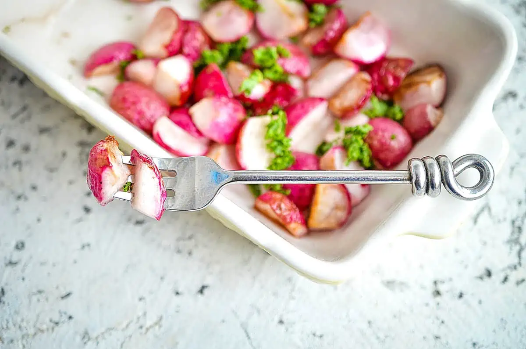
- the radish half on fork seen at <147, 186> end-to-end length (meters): 0.03
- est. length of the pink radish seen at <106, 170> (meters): 0.03
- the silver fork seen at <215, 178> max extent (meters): 0.15
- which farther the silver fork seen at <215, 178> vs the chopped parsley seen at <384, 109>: chopped parsley
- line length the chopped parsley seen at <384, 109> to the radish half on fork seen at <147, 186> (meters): 0.15
